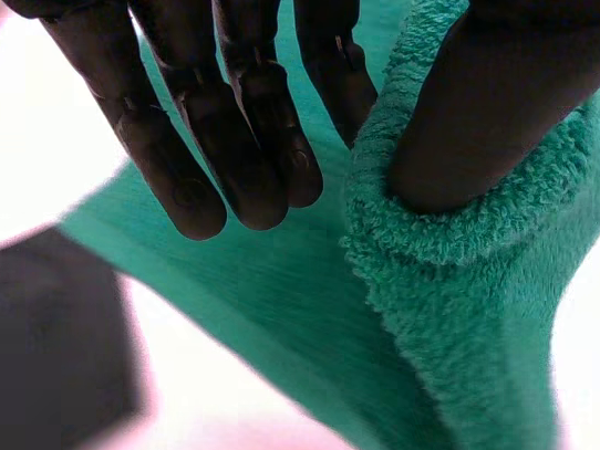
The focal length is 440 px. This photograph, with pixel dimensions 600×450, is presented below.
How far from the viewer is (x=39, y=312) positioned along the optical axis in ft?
0.73

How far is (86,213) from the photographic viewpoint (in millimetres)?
268

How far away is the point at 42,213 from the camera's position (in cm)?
30.4

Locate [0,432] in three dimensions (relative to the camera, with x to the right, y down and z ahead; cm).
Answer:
(-13.7, 9.6, 19.9)

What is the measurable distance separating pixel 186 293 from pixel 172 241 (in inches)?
1.32

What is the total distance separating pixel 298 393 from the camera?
180mm

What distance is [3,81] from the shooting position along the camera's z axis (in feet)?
1.50

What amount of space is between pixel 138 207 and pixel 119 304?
0.06 m

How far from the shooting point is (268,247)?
216 millimetres

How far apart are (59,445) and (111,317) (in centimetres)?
6.0

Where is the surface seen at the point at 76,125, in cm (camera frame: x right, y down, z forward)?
(-17.3, -7.7, 34.0)

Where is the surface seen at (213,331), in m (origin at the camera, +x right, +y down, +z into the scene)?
(-0.041, 0.050, 0.205)

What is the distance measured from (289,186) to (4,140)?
370mm

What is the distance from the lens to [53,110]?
1.215 feet

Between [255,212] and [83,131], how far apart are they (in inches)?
10.45

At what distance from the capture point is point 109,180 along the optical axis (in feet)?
0.92

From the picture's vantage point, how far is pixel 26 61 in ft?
1.49
